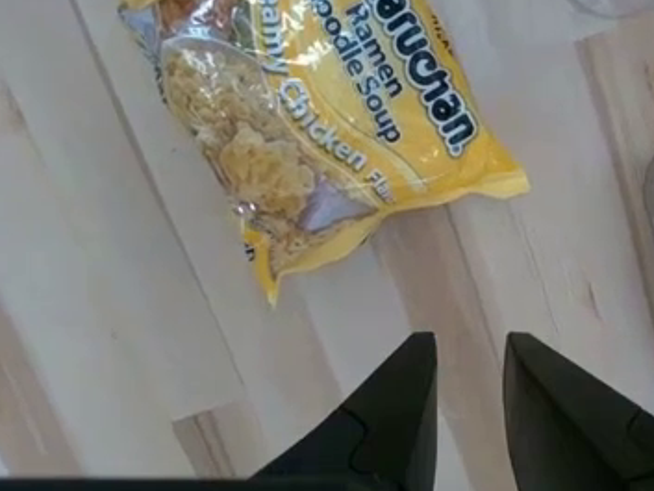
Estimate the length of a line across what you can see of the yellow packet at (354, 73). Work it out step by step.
Physical size ≈ 10.4 cm
Edge pixels: (204, 152), (439, 30)
Apparent size = √((439 - 204)² + (152 - 30)²) = 265 px
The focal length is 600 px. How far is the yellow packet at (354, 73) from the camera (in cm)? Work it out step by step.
Depth = focal length · physical size / apparent size = 600 · 10.4 / 265 = 23.5 cm
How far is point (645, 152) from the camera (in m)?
0.276
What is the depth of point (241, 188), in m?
0.235
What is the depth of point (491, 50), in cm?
26.4
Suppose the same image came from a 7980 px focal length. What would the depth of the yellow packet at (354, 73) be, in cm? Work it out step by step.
Depth = focal length · physical size / apparent size = 7980 · 10.4 / 265 = 313.2 cm
